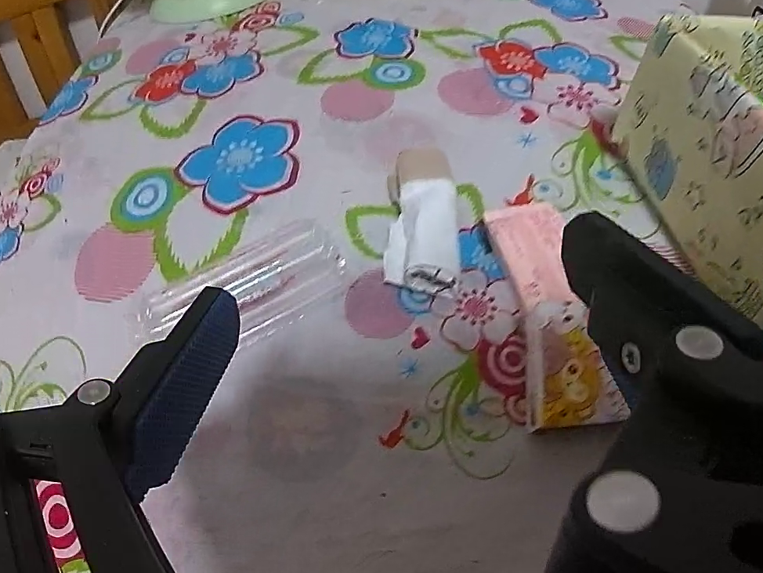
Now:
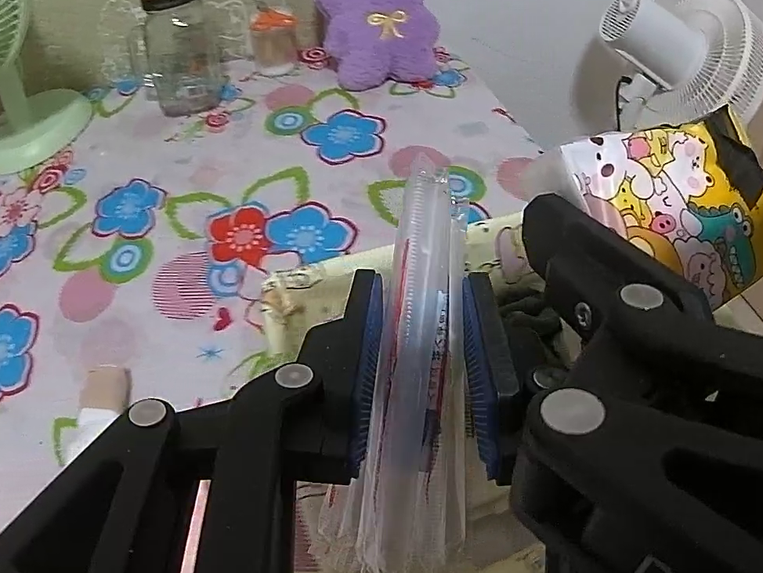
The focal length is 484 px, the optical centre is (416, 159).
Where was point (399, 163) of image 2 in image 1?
[626, 26]
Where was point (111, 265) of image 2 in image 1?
[378, 77]
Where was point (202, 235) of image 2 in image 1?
[474, 57]
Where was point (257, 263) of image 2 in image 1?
[542, 78]
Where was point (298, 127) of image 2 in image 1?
out of view
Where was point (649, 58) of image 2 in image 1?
out of view
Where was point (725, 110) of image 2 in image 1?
moved
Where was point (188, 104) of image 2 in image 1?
out of view
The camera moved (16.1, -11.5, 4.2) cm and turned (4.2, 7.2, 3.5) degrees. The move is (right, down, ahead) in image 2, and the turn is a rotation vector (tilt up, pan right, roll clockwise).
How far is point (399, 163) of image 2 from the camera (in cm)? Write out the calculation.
In image 1: (626, 26)
Lens distortion: too large to triangulate
Estimated depth ≈ 43.2 cm
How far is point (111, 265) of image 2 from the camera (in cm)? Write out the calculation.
In image 1: (378, 77)
Lens distortion: too large to triangulate
Estimated depth ≈ 31.6 cm
